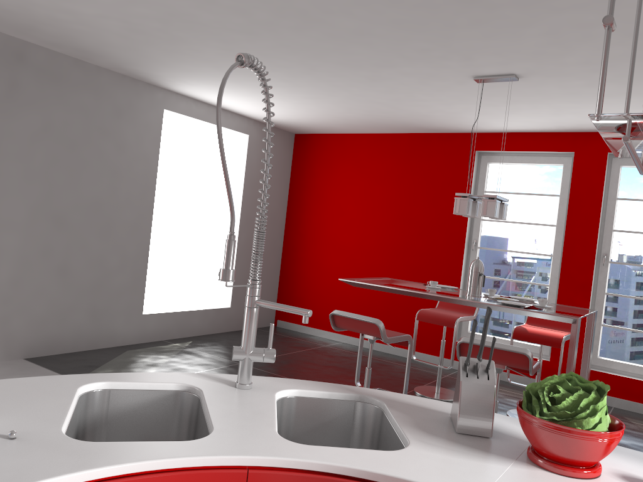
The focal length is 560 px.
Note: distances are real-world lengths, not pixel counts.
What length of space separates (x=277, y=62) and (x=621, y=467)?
12.1ft

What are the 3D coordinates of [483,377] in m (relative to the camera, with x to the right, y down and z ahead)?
(0.42, 0.35, 1.43)

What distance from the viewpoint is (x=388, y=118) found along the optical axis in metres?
5.88

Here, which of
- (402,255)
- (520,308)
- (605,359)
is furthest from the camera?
(402,255)

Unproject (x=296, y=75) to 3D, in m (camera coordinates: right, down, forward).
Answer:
(-0.21, -1.37, 4.60)

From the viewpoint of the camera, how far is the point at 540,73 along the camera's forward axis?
3.85m

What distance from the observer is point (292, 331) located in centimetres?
728

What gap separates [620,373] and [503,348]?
313 cm

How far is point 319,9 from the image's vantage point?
3.17 meters

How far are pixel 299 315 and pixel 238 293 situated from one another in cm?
92

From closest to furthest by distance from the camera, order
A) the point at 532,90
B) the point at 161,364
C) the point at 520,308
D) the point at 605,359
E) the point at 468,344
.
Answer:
1. the point at 468,344
2. the point at 520,308
3. the point at 532,90
4. the point at 161,364
5. the point at 605,359

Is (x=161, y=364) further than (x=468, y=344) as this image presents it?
Yes

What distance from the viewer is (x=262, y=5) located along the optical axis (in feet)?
10.5

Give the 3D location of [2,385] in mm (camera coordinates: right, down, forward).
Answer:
(-801, 362, 1399)

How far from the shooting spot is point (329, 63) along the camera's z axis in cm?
417

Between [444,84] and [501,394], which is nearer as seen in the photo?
[444,84]

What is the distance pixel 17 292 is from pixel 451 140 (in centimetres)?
456

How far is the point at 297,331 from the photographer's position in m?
7.28

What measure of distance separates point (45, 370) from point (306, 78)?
317cm

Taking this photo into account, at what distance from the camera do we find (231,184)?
22.5ft

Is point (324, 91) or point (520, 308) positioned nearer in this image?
point (520, 308)

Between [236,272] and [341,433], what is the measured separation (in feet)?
17.2

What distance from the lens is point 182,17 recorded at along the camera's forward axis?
3531 millimetres
